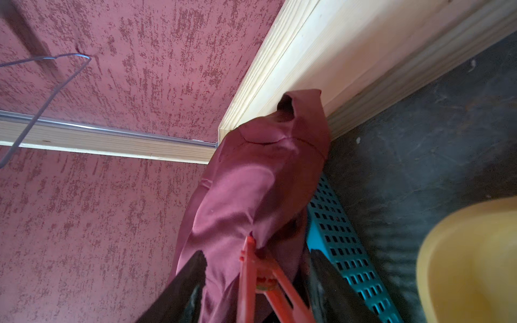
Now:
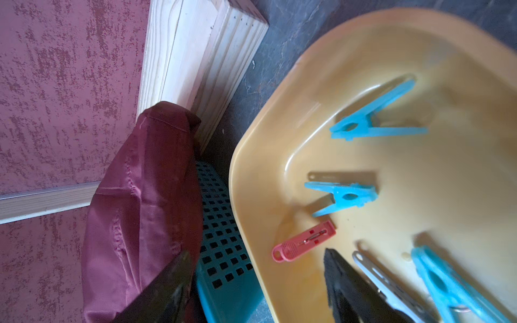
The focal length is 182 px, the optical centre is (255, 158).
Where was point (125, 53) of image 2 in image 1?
[250, 24]
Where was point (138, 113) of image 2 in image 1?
[241, 88]
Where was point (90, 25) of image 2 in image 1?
out of view
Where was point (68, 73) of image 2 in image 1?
[196, 37]
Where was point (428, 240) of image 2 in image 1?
out of view
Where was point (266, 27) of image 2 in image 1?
out of view
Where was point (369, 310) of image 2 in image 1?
on the gripper
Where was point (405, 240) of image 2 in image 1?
out of view
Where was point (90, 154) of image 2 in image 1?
[185, 114]
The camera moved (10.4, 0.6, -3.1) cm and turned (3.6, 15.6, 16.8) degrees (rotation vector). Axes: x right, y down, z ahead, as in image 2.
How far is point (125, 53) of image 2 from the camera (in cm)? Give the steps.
In image 1: (250, 24)
Lens distortion: small, but non-square pixels can throw off triangulation
Estimated depth ≈ 40.2 cm
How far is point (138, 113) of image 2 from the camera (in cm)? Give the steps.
In image 1: (241, 88)
Lens distortion: small, but non-square pixels can throw off triangulation
Estimated depth ≈ 47.3 cm
